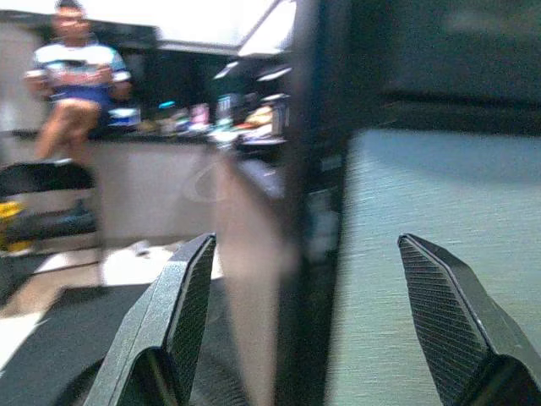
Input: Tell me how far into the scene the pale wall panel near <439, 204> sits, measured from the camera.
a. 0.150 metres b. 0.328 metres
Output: b
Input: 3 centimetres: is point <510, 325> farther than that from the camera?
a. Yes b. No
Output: a
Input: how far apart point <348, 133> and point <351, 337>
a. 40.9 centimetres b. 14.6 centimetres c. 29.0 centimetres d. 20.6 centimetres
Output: d
